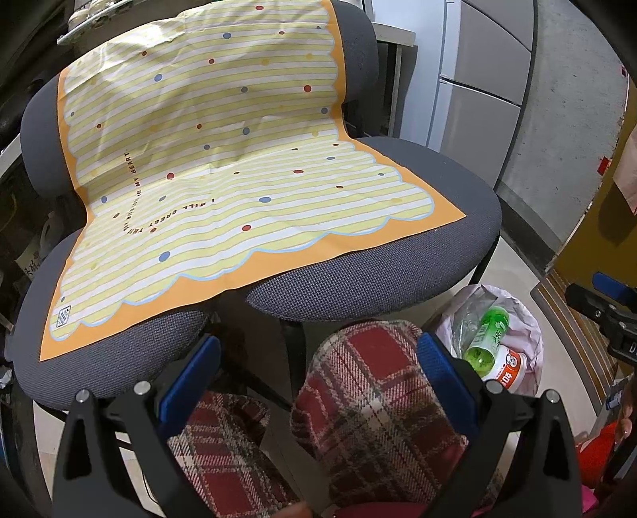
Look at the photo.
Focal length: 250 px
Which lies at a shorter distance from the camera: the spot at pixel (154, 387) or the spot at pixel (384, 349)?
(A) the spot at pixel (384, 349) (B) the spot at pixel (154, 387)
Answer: B
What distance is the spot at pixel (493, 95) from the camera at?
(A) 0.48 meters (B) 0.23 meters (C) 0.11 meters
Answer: A
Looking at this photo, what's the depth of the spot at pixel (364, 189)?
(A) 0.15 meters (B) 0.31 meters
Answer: B
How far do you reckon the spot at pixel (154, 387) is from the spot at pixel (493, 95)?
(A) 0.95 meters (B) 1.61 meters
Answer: A
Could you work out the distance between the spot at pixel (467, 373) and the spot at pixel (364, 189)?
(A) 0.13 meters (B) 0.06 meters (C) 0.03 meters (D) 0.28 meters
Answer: D
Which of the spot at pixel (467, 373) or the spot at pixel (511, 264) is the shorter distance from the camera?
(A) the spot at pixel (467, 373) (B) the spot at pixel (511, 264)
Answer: A
